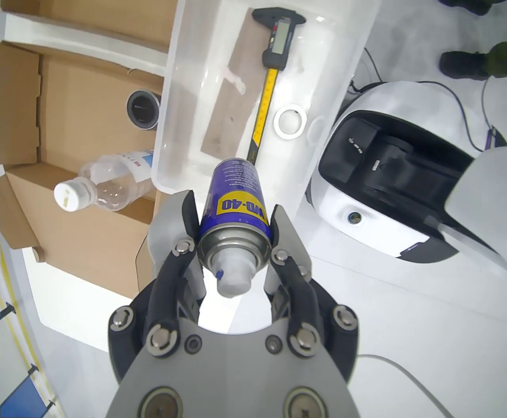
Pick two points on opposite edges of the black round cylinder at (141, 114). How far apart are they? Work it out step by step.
Actual size ≈ 4.9 cm
Endpoints: (140, 128), (144, 90)
Size in pixels = √((144 - 140)² + (128 - 90)²) = 38 px
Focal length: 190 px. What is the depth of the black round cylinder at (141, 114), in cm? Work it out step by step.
Distance from the camera = focal length · actual size / size in pixels = 190 · 4.9 / 38 = 24.5 cm
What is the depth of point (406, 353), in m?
1.337
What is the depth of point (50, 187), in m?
0.319
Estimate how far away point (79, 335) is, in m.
0.569
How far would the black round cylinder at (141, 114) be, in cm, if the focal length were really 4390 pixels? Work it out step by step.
Distance from the camera = focal length · actual size / size in pixels = 4390 · 4.9 / 38 = 566.1 cm
